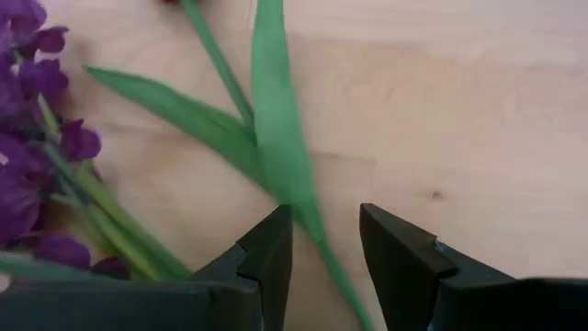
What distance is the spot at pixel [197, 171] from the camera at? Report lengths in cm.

About 12.1 centimeters.

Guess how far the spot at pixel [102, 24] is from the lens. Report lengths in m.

Around 0.125 meters.

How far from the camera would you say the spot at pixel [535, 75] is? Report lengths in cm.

It's about 12.7 centimeters away.

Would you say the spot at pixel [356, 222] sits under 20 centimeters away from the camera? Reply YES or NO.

YES

